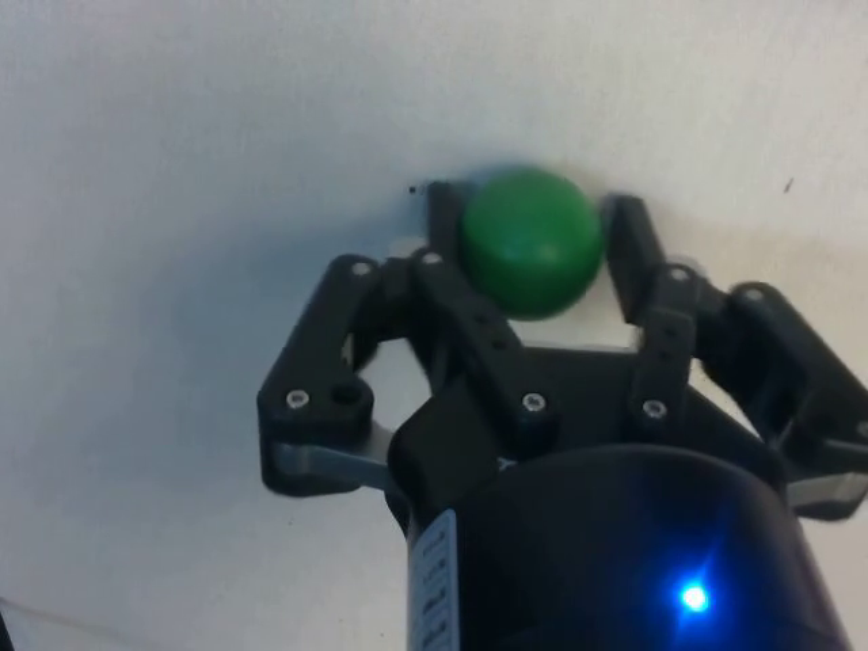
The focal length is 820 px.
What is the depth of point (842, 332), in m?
0.292
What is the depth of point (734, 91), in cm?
23.1
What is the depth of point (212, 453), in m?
0.345
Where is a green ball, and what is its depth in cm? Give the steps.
Pixel: (532, 231)
Endpoints: (480, 191), (582, 293)
Size in pixels = √((582 − 480)² + (293 − 191)²) = 144 px
Physical size ≈ 4.1 cm
Depth = focal length × physical size ÷ size in pixels = 820 × 4.1 ÷ 144 = 23.3 cm
